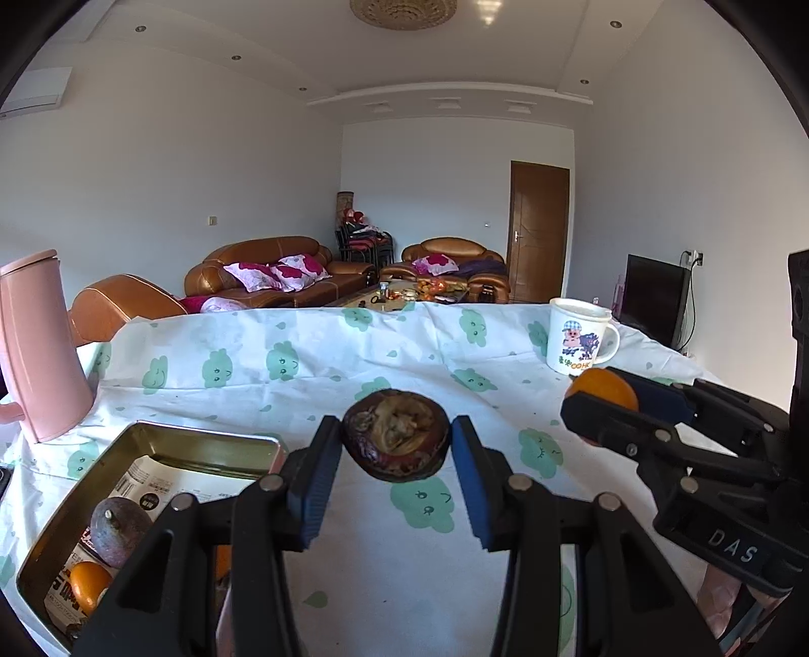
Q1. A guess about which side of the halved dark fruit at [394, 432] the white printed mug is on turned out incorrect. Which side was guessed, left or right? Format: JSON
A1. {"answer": "left"}

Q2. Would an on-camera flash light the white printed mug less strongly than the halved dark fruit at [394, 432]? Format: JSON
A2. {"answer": "yes"}

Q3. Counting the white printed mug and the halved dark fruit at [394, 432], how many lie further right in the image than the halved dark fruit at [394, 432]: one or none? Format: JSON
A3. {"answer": "one"}

